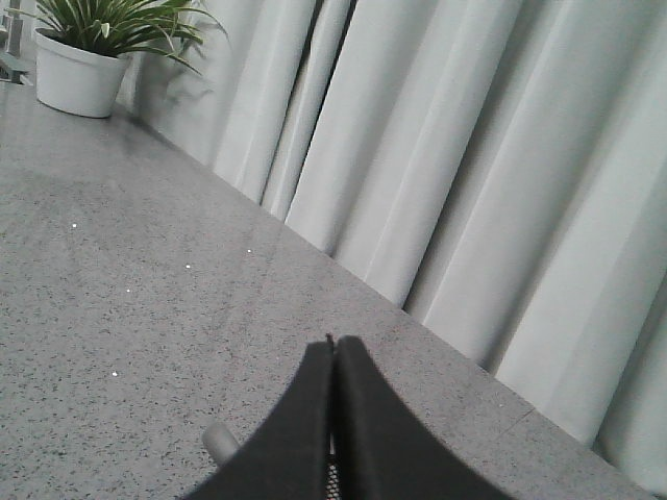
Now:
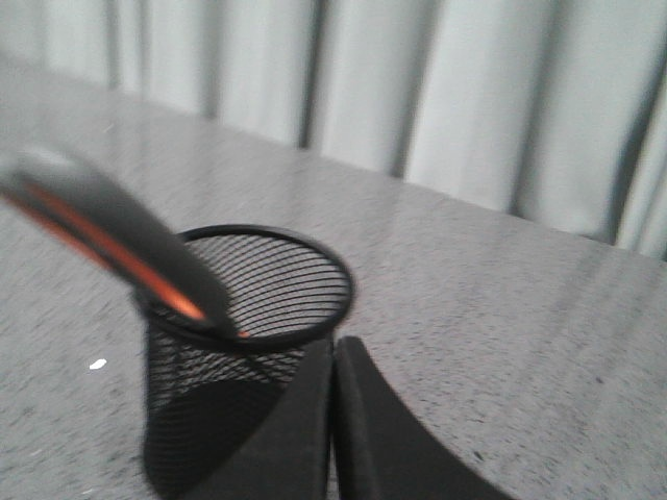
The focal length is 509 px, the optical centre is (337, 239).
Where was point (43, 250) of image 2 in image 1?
[178, 377]
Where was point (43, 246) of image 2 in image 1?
[179, 372]
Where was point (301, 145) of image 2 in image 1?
[405, 307]
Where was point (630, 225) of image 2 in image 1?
out of view
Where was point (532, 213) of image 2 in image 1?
[617, 455]
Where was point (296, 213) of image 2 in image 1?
hidden
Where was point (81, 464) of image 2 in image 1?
out of view
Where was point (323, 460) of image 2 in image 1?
on the gripper
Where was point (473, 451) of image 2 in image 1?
out of view
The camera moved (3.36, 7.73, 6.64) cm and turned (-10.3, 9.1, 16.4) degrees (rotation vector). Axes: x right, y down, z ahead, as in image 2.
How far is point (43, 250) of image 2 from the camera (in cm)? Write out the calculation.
Match in image 1: (178, 377)
Lens distortion: small
With the camera's turn undone = (178, 377) rotated by (10.3, -9.1, -16.4) degrees = (128, 339)
Shift in y = 339 - 250 = 89 px
Pixels from centre = 339 - 239 = 100 px
Depth = (focal length * move down - pixels from centre * move ahead) / shift = (509 * 7.73 - 100 * 6.64) / 89 = (3934.57 - 664) / 89 = 3270.57 / 89 = 36.7 cm
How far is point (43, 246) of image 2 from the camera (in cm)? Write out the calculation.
Match in image 1: (179, 372)
Lens distortion: small
With the camera's turn undone = (179, 372) rotated by (10.3, -9.1, -16.4) degrees = (127, 335)
Shift in y = 335 - 246 = 89 px
Pixels from centre = 335 - 239 = 96 px
Depth = (focal length * move down - pixels from centre * move ahead) / shift = (509 * 7.73 - 96 * 6.64) / 89 = (3934.57 - 637.44) / 89 = 3297.13 / 89 = 37.0 cm
